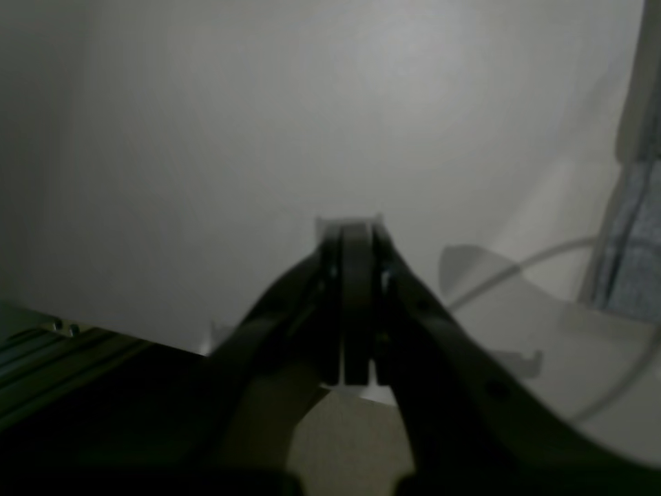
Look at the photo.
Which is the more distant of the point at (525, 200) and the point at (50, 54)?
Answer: The point at (50, 54).
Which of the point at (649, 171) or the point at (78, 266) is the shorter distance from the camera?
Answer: The point at (649, 171).
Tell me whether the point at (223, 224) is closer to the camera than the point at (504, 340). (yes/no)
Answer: No.
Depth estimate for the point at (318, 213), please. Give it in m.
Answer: 0.212 metres.
